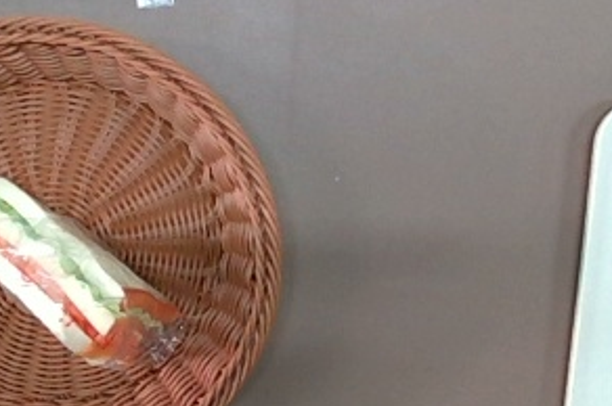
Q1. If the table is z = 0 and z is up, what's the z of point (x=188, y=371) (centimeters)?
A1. 3.2

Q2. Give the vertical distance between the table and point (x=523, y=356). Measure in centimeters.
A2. 0.0

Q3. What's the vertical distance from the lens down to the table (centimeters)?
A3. 55.0

